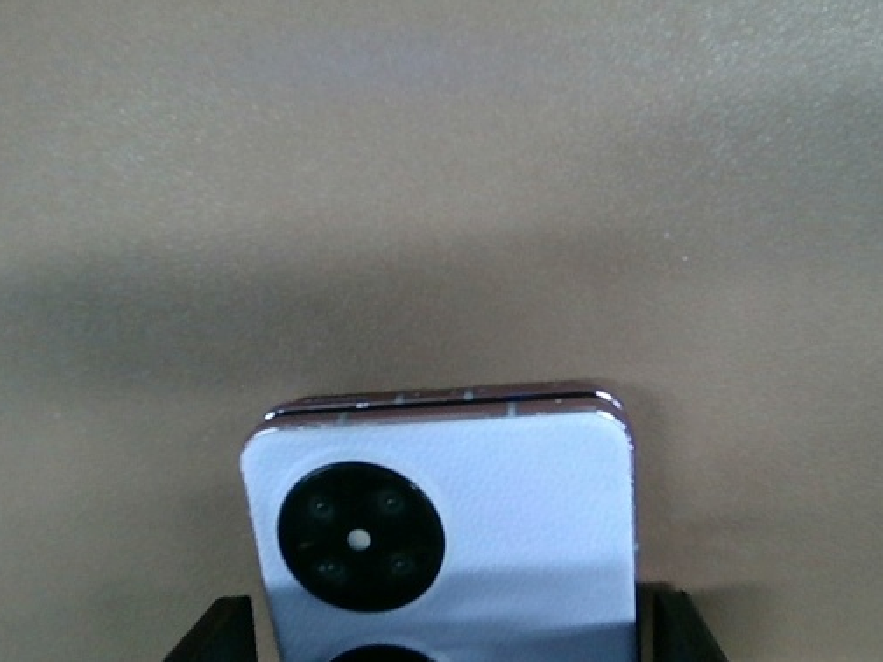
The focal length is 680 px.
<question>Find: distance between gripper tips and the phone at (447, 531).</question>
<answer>About 50 mm.</answer>
